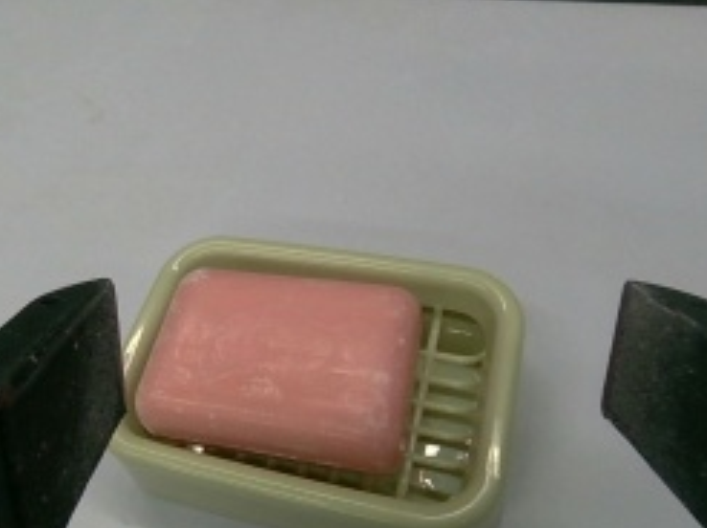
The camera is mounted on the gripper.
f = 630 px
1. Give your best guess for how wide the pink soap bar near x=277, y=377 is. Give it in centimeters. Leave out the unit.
5.2
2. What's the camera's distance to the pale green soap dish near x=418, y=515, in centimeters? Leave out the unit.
15.8
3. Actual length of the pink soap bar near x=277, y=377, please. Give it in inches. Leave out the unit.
2.9
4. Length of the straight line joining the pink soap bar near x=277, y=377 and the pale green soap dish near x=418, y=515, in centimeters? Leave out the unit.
5.1
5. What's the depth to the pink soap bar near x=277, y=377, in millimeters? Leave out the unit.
171
